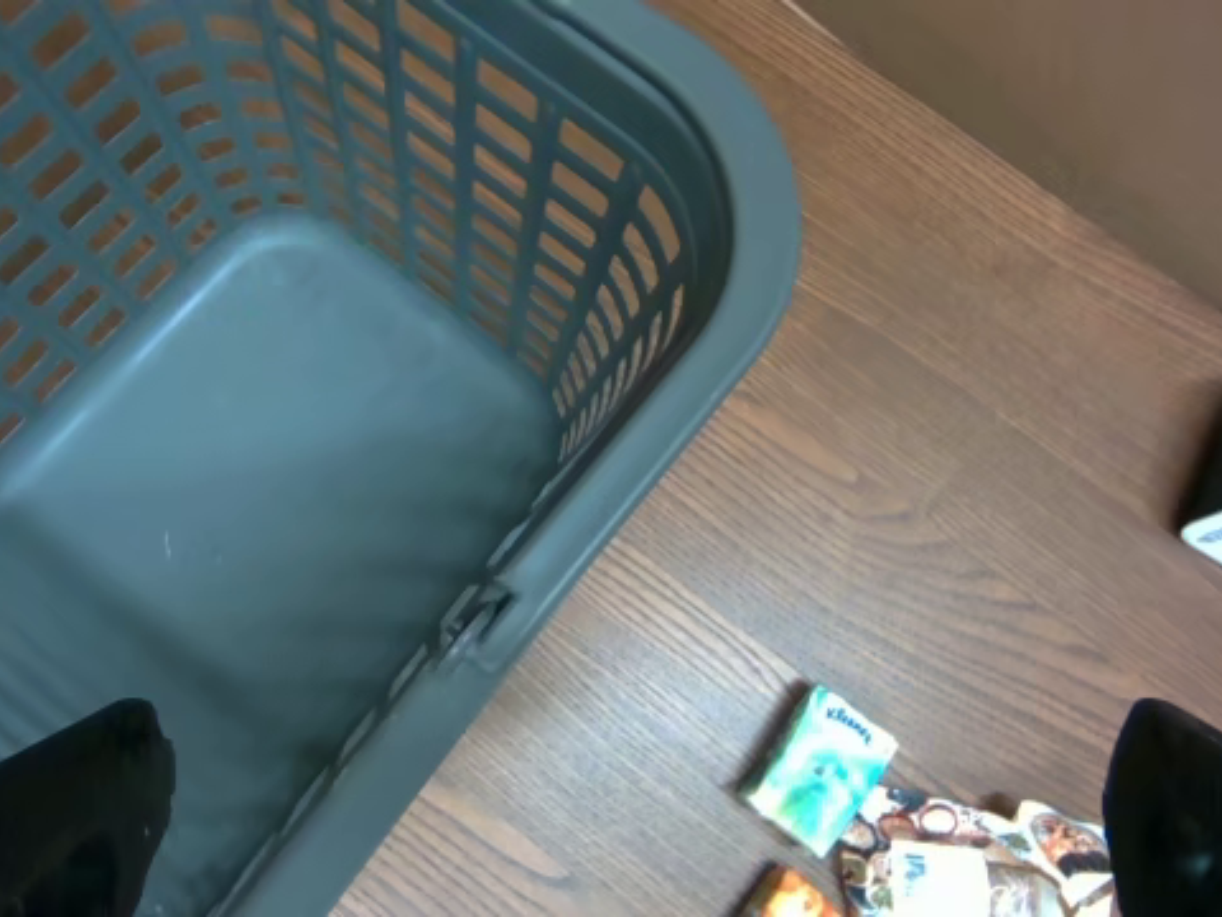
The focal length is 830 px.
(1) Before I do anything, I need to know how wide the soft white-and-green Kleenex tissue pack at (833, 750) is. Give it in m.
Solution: Close to 0.053 m.
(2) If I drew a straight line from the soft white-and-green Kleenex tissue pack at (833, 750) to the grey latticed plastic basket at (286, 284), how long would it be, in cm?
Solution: I'd say 39.8 cm.
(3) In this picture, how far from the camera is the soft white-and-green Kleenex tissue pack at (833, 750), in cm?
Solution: Maybe 44.8 cm.
